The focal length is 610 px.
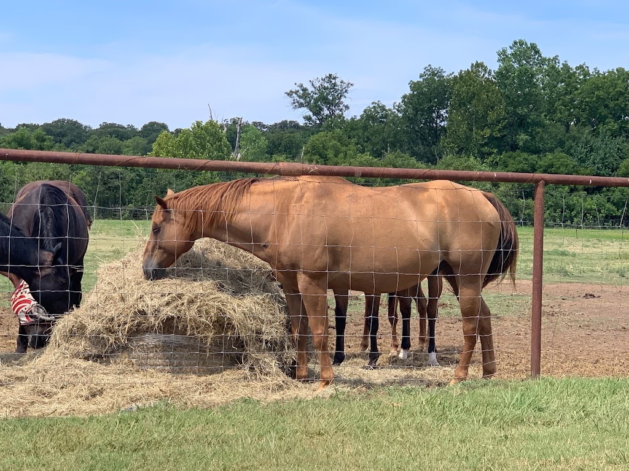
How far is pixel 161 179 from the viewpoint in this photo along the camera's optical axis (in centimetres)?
823

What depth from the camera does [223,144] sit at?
4656 cm

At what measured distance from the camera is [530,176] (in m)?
5.22

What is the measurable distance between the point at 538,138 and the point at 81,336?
52.7m

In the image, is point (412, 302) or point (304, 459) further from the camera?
point (412, 302)

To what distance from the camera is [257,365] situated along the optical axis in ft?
17.6

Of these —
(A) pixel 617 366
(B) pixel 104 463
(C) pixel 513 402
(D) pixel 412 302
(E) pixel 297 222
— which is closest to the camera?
(B) pixel 104 463

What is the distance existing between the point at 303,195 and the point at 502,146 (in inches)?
2059

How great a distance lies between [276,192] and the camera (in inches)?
211

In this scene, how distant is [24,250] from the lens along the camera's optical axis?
612cm

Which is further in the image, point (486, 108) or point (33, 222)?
point (486, 108)

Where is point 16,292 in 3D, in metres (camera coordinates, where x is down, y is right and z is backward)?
(0.59, -3.03, -6.25)

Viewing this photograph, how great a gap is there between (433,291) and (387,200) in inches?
57.5

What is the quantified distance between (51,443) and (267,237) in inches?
94.5

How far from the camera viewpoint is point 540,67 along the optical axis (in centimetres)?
6059

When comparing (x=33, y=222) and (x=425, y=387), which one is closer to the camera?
(x=425, y=387)

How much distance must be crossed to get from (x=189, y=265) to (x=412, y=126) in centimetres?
5780

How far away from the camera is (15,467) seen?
3.18 m

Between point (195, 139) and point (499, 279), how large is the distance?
39794 mm

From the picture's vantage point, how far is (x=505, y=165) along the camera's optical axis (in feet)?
156

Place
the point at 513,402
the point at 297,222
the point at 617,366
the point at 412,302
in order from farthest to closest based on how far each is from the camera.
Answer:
the point at 412,302
the point at 617,366
the point at 297,222
the point at 513,402

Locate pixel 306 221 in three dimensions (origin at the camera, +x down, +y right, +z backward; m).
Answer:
(-0.12, -0.06, -5.17)

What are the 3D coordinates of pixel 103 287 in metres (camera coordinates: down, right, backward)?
(0.46, -1.88, -5.45)
